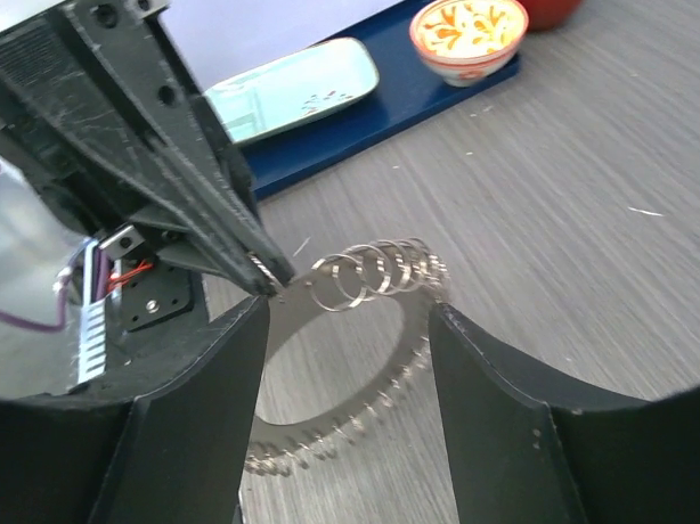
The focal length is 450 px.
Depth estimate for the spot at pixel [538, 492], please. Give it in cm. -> 6.6 centimetres
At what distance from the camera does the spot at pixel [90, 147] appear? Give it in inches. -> 6.2 inches
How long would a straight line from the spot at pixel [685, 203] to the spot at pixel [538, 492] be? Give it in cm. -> 38.1 centimetres
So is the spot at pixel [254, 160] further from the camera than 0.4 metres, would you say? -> Yes
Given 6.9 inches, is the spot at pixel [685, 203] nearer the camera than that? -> No
